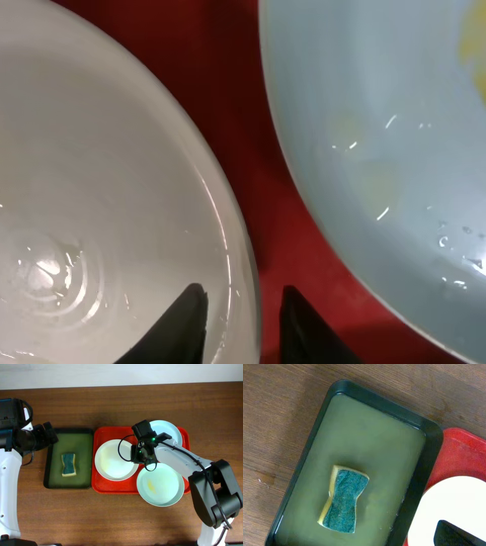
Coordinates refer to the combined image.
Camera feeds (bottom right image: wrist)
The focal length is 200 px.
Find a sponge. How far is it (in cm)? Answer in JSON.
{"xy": [345, 500], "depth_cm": 29.0}
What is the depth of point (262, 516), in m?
0.303
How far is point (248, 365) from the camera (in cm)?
30.0
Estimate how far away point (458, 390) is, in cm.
35.2
